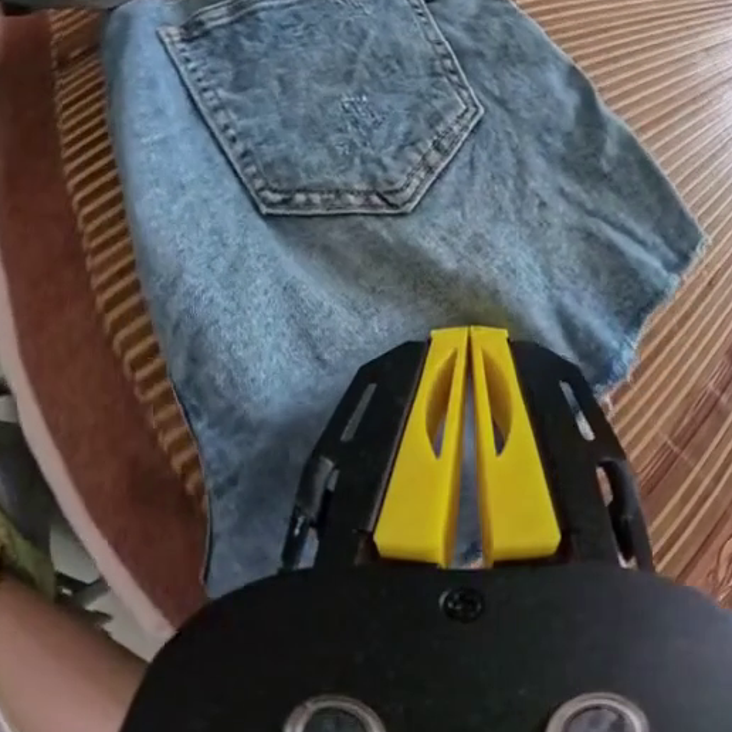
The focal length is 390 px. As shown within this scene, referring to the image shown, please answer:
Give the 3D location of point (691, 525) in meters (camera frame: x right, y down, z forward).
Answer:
(0.276, 0.161, 0.266)

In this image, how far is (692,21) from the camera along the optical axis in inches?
11.15

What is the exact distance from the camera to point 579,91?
242mm

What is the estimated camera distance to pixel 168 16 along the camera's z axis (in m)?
0.212

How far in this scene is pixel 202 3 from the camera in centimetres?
21.7

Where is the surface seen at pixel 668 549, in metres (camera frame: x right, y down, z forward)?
(0.246, 0.176, 0.264)

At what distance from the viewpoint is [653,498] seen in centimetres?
26.6

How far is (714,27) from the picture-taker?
28.6cm

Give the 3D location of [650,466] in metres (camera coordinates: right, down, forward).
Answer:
(0.224, 0.093, 0.267)

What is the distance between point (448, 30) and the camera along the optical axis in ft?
0.787

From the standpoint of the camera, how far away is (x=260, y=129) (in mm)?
226

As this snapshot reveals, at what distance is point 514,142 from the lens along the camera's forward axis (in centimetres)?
23.8
